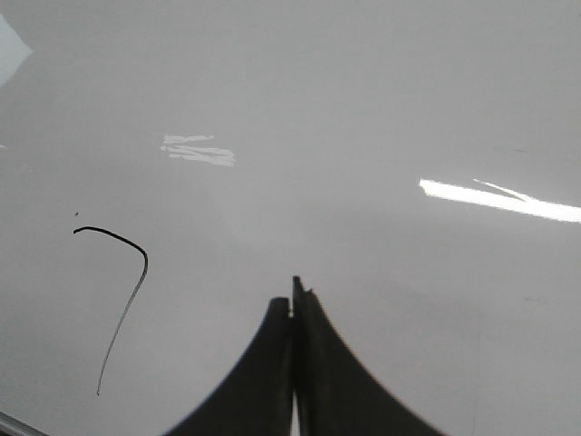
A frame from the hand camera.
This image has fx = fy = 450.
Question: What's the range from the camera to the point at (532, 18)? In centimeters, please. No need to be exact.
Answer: 31 cm

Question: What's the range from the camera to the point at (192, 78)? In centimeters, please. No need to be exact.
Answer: 41 cm

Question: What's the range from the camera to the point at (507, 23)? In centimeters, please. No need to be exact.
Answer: 32 cm

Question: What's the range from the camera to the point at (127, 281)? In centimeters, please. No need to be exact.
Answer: 43 cm

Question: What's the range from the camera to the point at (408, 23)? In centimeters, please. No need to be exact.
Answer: 34 cm

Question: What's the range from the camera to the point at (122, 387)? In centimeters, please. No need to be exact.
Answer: 43 cm

